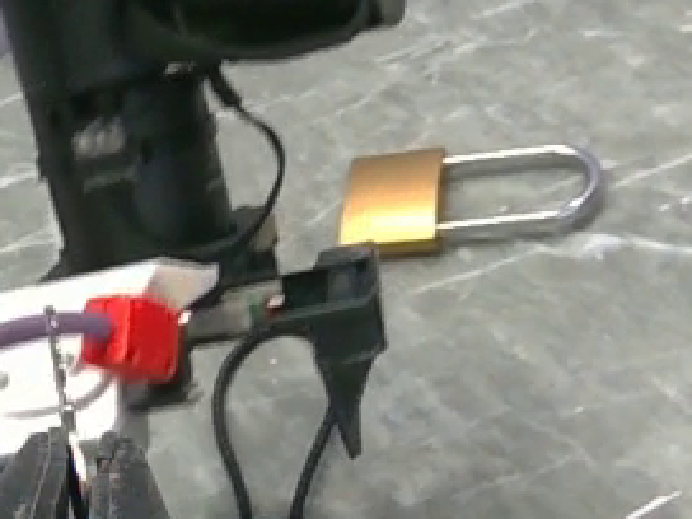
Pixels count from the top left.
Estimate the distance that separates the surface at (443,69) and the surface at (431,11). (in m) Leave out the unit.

0.049

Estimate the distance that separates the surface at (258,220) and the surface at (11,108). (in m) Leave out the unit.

0.400

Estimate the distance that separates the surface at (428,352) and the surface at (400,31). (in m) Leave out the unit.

0.214

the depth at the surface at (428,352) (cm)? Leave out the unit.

49.3

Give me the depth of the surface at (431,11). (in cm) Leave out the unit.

63.2

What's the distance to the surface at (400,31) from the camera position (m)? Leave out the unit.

0.629

